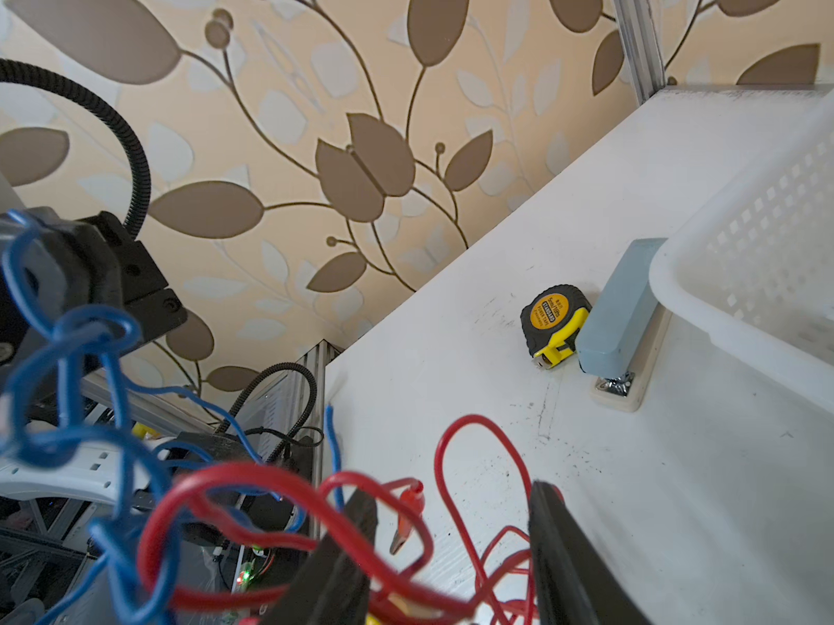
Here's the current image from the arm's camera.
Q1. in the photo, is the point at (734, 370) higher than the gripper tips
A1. yes

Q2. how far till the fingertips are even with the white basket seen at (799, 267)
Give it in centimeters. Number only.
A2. 16.5

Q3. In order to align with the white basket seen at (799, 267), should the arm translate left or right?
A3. right

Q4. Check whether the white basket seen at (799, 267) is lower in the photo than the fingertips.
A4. no

